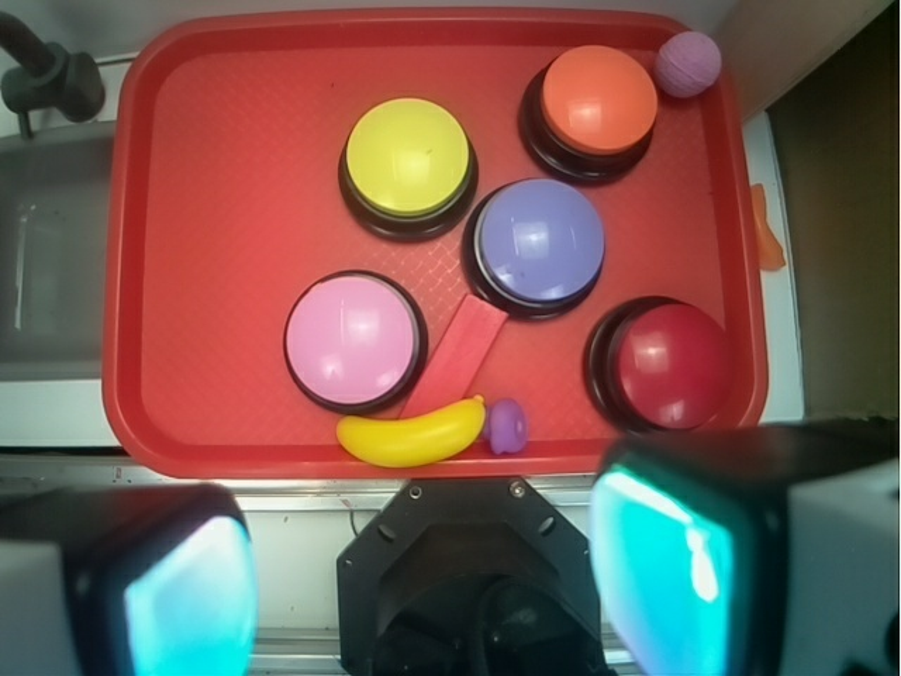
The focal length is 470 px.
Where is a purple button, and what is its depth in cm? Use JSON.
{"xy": [538, 241], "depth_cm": 26.2}
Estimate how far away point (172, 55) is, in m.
0.298
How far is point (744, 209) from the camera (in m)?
0.287
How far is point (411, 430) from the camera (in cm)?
25.4
